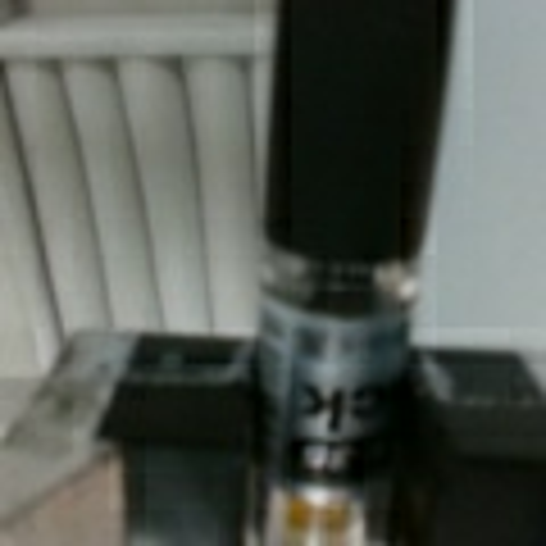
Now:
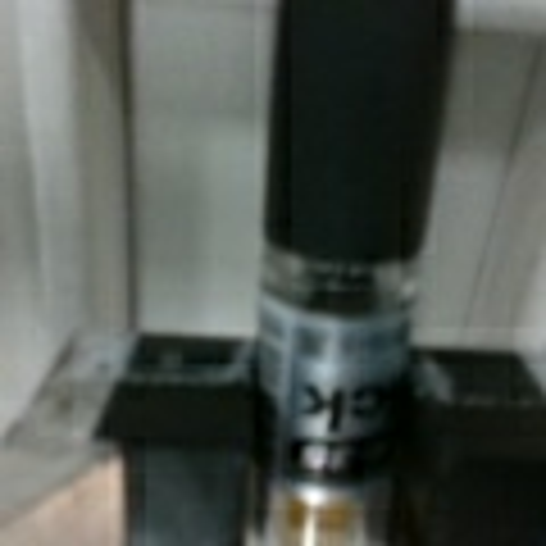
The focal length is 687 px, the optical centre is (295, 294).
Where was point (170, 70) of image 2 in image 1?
out of view
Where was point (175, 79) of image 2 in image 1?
out of view
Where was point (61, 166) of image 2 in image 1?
out of view
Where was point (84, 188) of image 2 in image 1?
out of view
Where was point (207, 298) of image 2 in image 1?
out of view
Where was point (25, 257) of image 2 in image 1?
out of view
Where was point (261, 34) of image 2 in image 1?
out of view
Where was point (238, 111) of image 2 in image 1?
out of view
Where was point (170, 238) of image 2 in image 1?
out of view
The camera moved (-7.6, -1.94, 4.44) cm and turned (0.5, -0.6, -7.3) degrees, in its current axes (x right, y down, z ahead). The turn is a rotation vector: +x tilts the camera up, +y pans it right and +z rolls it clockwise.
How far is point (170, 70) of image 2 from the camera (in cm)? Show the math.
In image 1: out of view, so can't triangulate
Depth by eye ~ 8.7 cm
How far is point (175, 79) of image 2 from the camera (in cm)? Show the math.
In image 1: out of view, so can't triangulate
Depth by eye ~ 8.8 cm
